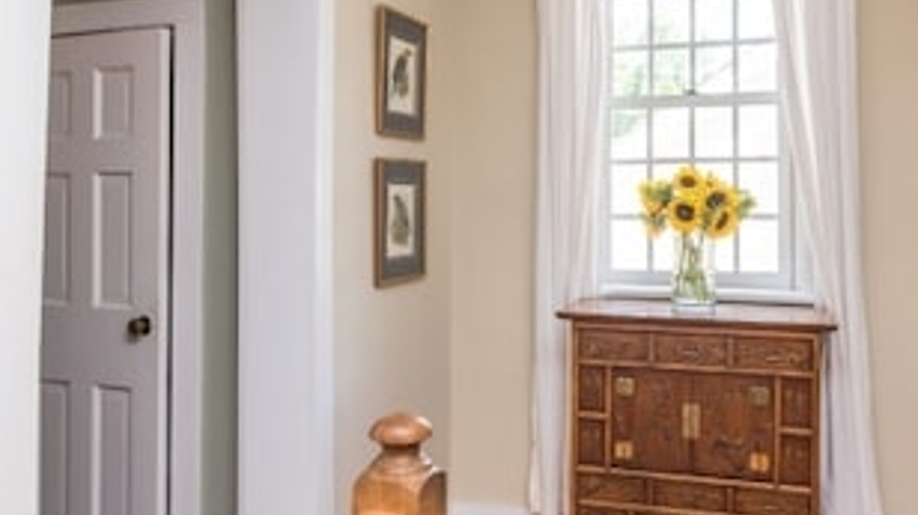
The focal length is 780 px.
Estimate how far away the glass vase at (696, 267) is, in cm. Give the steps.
Endpoints: (694, 233), (694, 310)
True span ≈ 27.6 cm
Span in pixels = 310 − 233 = 77 px
Distance = focal length × true span ÷ span in pixels = 780 × 27.6 ÷ 77 = 279.6 cm
